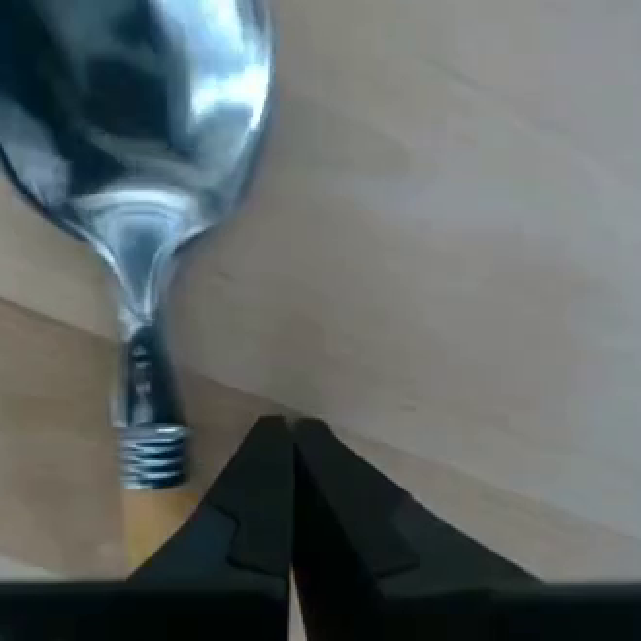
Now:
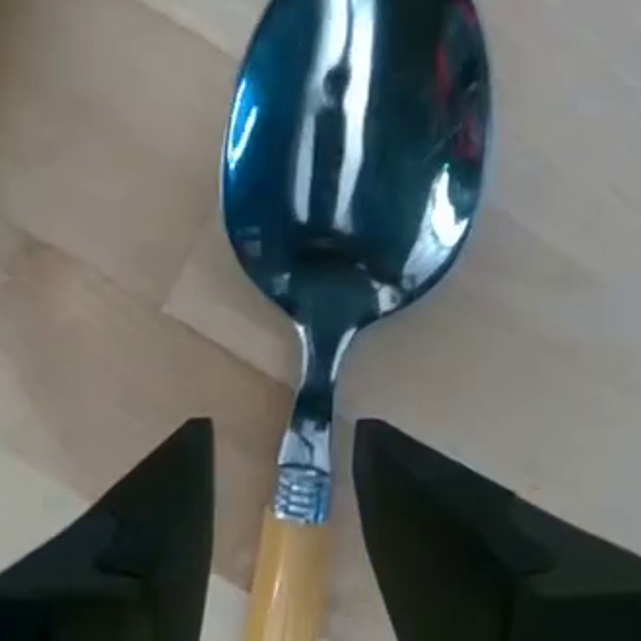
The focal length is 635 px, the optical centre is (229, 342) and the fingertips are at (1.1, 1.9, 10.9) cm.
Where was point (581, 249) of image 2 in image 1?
[398, 126]
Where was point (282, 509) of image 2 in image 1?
[138, 479]
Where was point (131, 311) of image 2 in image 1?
out of view
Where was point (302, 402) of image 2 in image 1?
[127, 350]
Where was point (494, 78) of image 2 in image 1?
out of view
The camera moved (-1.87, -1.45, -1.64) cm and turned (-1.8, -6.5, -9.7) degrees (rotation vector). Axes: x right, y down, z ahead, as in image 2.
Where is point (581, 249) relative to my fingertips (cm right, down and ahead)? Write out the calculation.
Match in image 1: (398, 126)
Lens distortion: small
Without the rotation = (398, 126) rotated by (1.8, 6.5, 9.7) degrees = (518, 134)
Disparity in y = 134 - 249 = -115 px
Pixels from centre = 134 - 342 = -208 px
Depth = (focal length · move down - pixels from centre · move ahead) / disparity = (635 · (-1.45) - (-208) · (-1.64)) / (-115) = (-920.75 - 341.12) / (-115) = -1261.87 / (-115) = 11.0 cm
Right of the camera = (x - centre x) · depth / focal length = (581 - 229) · 11.0 / 635 = 6.1 cm
Down from the camera = (y - centre y) · depth / focal length = (249 - 342) · 11.0 / 635 = -1.6 cm
From the fingertips = (right, down, depth) - fingertips = (6.1, -1.6, 11.0) - (1.1, 1.9, 10.9) = (5.0, -3.5, 0.1) cm
Between the fingers? no
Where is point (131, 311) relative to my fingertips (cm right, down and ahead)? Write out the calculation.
Match in image 1: out of view, so can't triangulate
Depth by eye ≈ 12.6 cm
Right of the camera = (x - centre x) · depth / focal length = (131 - 229) · 12.6 / 635 = -1.9 cm
Down from the camera = (y - centre y) · depth / focal length = (311 - 342) · 12.6 / 635 = -0.6 cm
From the fingertips = (right, down, depth) - fingertips = (-1.9, -0.6, 12.6) - (1.1, 1.9, 10.9) = (-3.0, -2.5, 1.7) cm
Between the fingers? no
